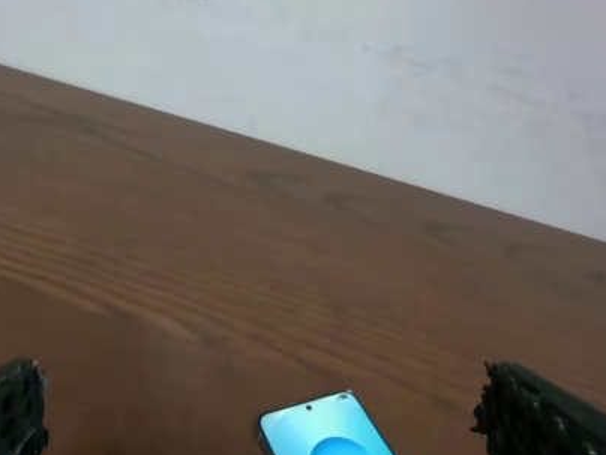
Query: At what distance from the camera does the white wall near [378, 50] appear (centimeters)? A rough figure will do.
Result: 56cm
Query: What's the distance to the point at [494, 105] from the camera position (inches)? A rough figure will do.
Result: 23in
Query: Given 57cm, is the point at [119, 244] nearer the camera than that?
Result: yep
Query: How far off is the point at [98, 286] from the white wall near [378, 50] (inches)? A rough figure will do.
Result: 16in
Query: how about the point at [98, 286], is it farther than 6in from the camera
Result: yep
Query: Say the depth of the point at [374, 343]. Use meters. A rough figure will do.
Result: 0.37m
